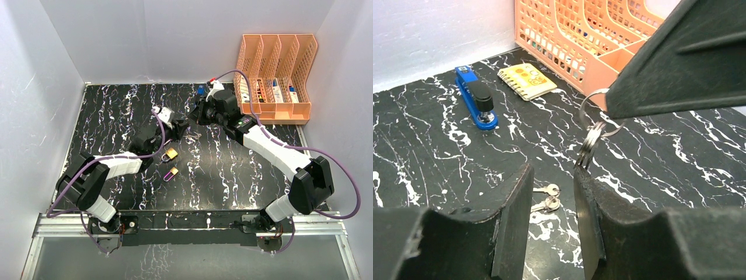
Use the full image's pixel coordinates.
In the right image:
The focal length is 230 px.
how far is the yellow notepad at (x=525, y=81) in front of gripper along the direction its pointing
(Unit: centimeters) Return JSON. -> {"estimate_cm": 31.8}
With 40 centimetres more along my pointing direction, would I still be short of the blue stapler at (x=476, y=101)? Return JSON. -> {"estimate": false}
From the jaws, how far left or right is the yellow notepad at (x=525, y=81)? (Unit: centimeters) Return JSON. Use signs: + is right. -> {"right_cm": -6.1}
